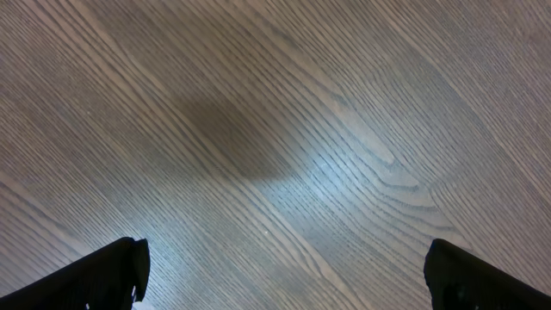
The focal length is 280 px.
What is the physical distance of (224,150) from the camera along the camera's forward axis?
271mm

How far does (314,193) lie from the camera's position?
0.921ft

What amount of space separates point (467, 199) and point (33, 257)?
44.4 centimetres

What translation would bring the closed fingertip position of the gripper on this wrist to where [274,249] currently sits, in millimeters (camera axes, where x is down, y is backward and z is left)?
(62, -189, 2)

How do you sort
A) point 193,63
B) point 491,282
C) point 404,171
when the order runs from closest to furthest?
point 491,282 → point 193,63 → point 404,171

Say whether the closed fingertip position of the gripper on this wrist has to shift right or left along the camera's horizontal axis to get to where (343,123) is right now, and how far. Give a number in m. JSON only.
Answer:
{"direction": "right", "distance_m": 0.066}

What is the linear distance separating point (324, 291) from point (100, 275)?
260mm

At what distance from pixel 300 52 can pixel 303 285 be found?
235 millimetres

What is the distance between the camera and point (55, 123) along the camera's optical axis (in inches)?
10.21

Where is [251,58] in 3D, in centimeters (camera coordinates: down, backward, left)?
(-9.2, -26.4, 2.3)

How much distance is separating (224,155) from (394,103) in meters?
0.175

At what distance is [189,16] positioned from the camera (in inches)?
10.09

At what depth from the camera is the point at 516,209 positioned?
0.295 m

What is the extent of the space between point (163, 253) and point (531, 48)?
16.63 inches

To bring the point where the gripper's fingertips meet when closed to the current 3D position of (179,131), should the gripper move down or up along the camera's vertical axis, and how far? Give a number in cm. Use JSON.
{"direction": "up", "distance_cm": 5.7}

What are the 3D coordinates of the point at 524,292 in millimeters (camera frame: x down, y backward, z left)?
(30, -61, -55)

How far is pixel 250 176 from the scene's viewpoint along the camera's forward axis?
27.5 cm

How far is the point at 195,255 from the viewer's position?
11.07 inches

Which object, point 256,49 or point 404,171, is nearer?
point 256,49

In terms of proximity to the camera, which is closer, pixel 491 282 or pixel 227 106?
pixel 491 282

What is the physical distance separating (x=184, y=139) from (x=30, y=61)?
154 mm

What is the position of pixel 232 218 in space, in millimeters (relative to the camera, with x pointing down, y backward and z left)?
(62, -279, 44)

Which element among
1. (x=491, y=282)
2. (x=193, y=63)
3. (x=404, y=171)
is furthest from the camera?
(x=404, y=171)

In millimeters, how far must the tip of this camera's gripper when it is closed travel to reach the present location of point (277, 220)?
189

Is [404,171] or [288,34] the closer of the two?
[288,34]

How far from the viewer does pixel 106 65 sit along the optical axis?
0.256 meters

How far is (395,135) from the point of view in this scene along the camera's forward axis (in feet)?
0.915
